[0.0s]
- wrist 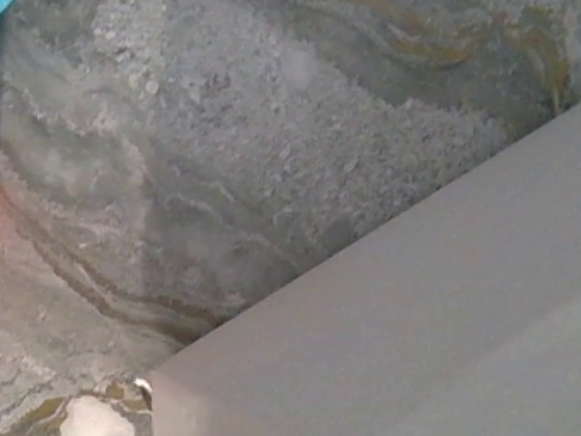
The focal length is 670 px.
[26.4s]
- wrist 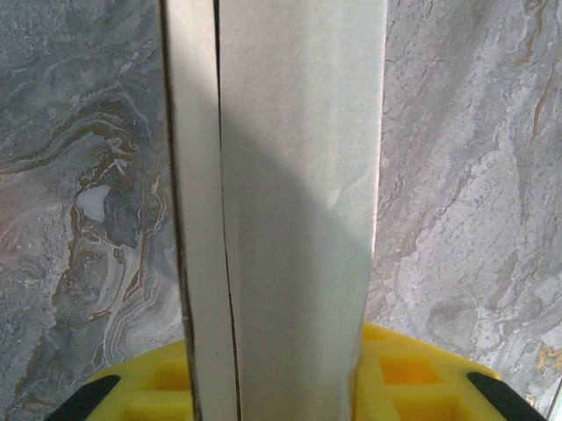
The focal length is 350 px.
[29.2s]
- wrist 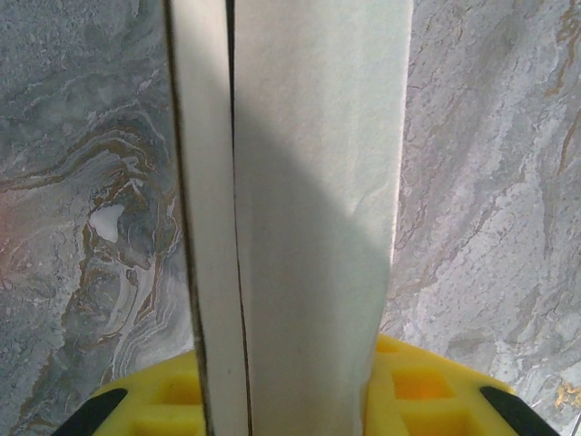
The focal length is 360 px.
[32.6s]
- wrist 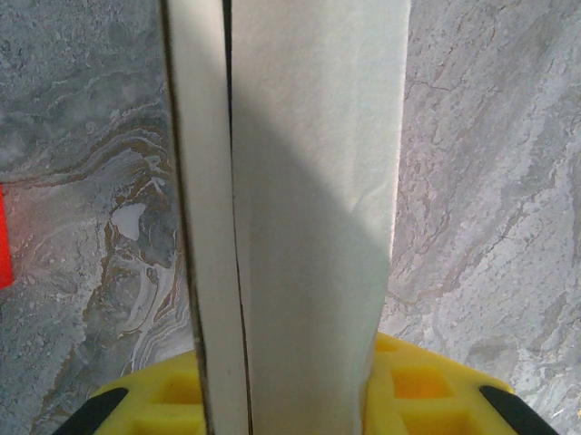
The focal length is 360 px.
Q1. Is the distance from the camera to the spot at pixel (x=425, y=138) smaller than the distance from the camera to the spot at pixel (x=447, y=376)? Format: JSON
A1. {"result": false}

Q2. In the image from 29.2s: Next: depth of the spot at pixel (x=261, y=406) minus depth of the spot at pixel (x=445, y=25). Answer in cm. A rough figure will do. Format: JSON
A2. {"result_cm": -11}

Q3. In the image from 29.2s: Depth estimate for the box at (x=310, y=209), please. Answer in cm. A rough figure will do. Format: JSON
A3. {"result_cm": 6}

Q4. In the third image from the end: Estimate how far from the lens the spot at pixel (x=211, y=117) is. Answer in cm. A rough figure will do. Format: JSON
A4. {"result_cm": 5}

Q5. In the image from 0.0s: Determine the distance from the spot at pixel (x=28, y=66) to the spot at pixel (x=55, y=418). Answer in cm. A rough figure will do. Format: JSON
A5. {"result_cm": 10}

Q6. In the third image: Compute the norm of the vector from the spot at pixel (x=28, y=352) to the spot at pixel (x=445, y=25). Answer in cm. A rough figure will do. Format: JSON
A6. {"result_cm": 30}

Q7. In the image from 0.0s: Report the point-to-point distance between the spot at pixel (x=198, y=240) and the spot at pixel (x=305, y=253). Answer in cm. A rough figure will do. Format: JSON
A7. {"result_cm": 4}

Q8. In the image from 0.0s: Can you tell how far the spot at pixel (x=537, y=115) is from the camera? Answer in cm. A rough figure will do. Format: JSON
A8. {"result_cm": 25}

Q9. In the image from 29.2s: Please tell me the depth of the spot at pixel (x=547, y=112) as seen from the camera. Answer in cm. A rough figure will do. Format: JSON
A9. {"result_cm": 18}

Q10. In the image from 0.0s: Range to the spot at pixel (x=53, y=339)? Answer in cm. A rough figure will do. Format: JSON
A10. {"result_cm": 19}

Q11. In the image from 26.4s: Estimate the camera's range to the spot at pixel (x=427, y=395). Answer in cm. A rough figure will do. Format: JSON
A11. {"result_cm": 6}

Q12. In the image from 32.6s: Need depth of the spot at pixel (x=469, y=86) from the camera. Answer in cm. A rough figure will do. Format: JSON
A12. {"result_cm": 18}

